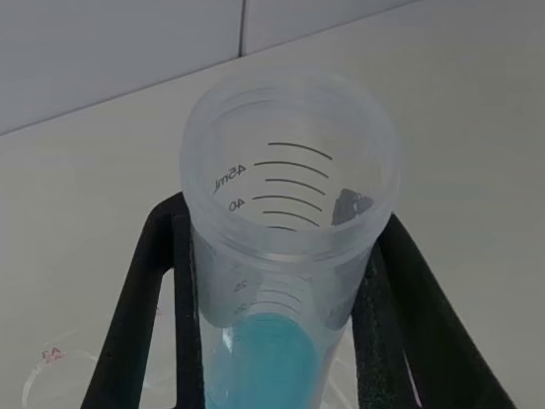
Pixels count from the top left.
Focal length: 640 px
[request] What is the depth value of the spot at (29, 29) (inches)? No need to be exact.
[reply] 13
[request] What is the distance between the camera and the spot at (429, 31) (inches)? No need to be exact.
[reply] 18
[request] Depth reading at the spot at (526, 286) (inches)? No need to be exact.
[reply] 14
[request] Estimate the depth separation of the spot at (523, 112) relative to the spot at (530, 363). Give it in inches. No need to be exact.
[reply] 4
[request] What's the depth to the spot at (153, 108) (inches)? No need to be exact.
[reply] 15
